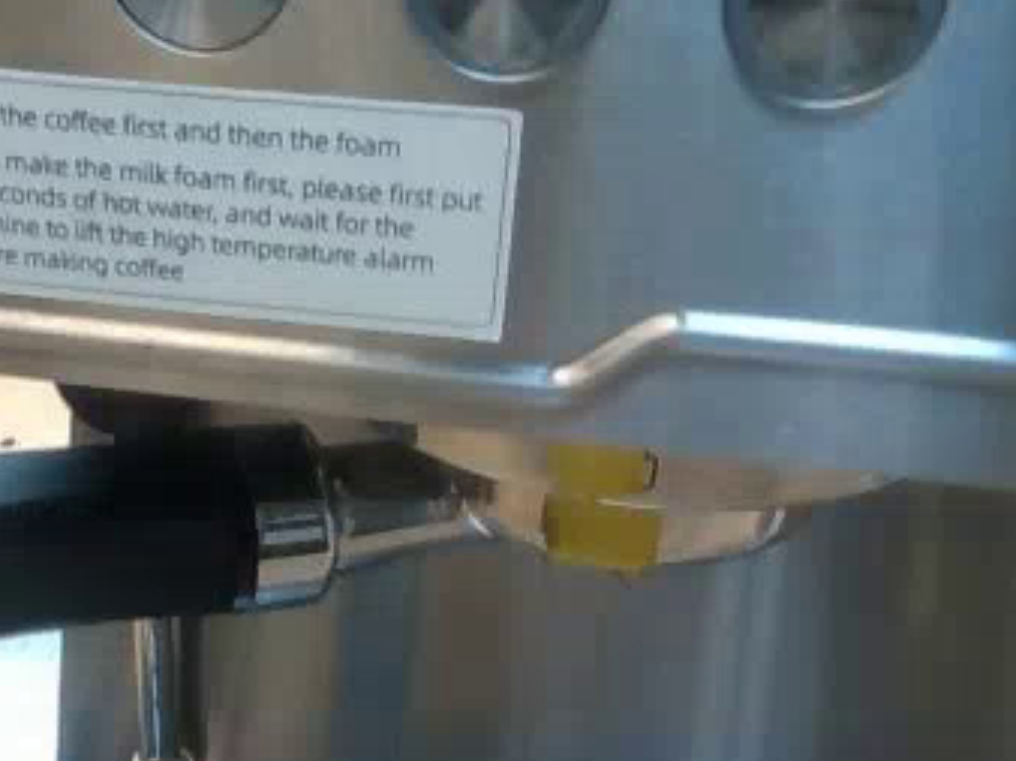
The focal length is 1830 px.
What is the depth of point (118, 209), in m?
0.20
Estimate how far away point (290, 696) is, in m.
0.36
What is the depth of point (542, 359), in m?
0.20
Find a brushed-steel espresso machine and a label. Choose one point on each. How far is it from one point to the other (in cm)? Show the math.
Brushed-steel espresso machine: pixel (452, 73), depth ≈ 18.2 cm
Label: pixel (196, 194), depth ≈ 19.4 cm
Offset across the image ≈ 2.7 cm
Depth offset = 19.4 - 18.2 = 1.2 cm
Distance = √(offset across the image² + depth offset²) = √(2.7² + 1.2²) = 3.0 cm
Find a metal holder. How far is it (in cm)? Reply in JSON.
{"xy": [437, 515], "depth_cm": 26.2}
